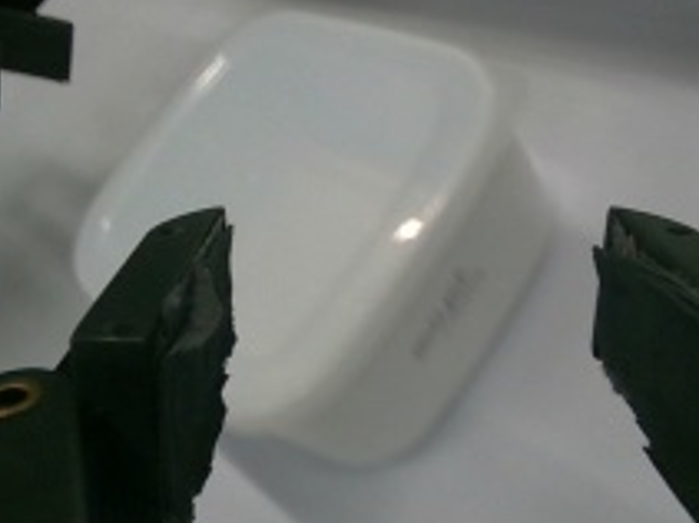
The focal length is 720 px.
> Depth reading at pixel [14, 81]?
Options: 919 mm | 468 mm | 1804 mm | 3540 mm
468 mm
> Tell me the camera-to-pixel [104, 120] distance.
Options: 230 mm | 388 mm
388 mm
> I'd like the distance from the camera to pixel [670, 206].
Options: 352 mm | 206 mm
206 mm
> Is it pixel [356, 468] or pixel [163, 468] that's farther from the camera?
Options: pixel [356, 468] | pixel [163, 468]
pixel [356, 468]
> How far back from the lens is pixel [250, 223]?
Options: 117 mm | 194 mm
194 mm
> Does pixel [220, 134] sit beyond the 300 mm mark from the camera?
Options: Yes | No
No
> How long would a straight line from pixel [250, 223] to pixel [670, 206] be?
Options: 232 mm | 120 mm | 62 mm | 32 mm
120 mm
